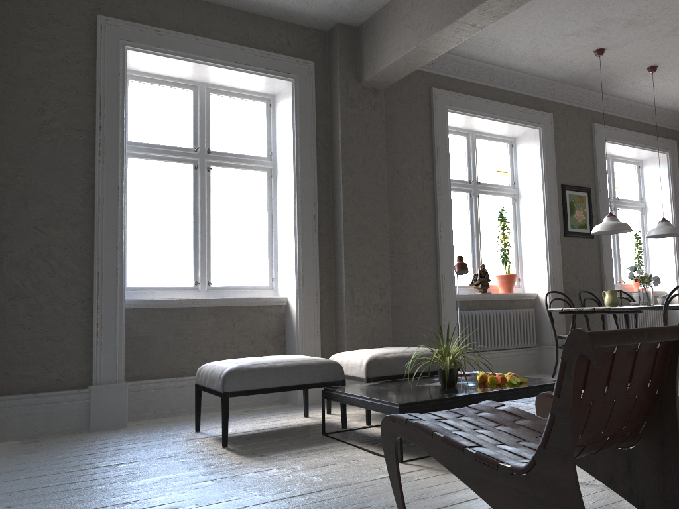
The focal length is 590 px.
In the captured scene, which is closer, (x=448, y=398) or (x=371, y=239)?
(x=448, y=398)

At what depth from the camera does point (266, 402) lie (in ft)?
16.1

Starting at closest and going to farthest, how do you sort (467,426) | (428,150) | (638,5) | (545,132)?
(467,426) → (638,5) → (428,150) → (545,132)

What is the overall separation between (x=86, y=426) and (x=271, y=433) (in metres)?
1.31

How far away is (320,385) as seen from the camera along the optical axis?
3760 millimetres

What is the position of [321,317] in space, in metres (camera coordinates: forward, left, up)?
(5.04, 0.37, -0.54)

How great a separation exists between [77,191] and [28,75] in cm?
85

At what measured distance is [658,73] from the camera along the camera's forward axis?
259 inches

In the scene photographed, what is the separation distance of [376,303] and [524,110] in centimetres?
303

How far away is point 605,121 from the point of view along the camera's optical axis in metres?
7.38

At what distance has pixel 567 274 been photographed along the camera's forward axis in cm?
675

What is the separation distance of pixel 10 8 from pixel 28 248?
1652 millimetres

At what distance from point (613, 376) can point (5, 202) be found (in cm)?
387

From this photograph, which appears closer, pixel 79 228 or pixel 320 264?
pixel 79 228

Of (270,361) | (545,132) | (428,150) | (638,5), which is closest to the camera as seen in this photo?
(270,361)

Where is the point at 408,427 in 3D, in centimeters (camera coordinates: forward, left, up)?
(212, -16, -63)

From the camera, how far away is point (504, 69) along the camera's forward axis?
248 inches

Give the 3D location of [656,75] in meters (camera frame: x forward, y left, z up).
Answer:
(6.63, -3.29, 2.02)

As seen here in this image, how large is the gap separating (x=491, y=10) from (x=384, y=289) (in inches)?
94.2

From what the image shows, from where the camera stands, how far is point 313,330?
4956 mm

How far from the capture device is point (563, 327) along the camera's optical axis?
658 centimetres

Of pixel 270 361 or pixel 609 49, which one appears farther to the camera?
pixel 609 49

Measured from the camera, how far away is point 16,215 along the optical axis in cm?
392
